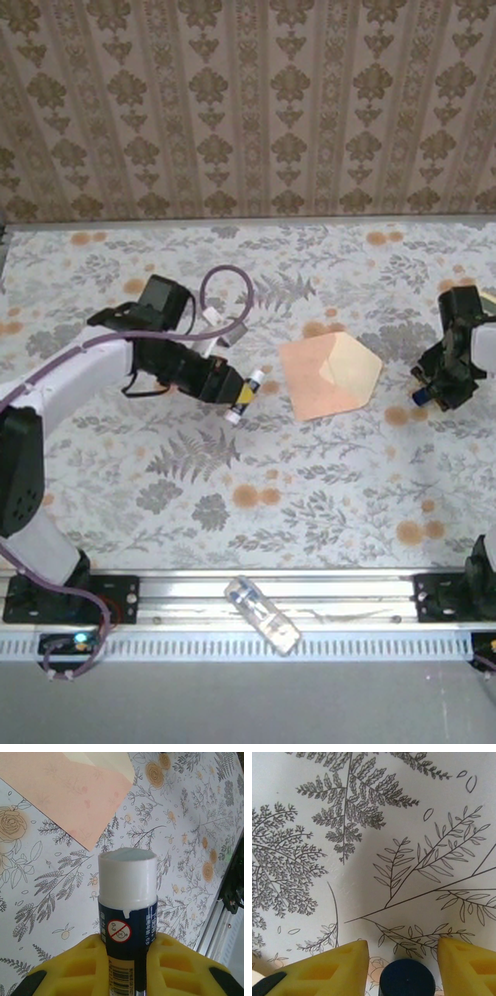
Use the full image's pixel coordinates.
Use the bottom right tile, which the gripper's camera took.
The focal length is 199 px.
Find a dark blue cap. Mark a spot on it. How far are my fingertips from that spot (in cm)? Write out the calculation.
Where the fingertips would meet: pixel (404, 949), depth ≈ 9.3 cm
Dark blue cap: pixel (407, 977), depth ≈ 8.7 cm
Forward = object depth − fingertip depth = 8.7 − 9.3 = -0.6 cm
Right of the fingertips ≈ 0.1 cm
Down from the fingertips ≈ 1.0 cm
Total distance = √(forward² + right² + down²) = √((-0.6)² + 0.1² + 1.0²) = 1.2 cm
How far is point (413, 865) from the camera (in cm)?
7.9
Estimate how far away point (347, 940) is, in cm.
10.3
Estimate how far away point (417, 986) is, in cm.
8.5
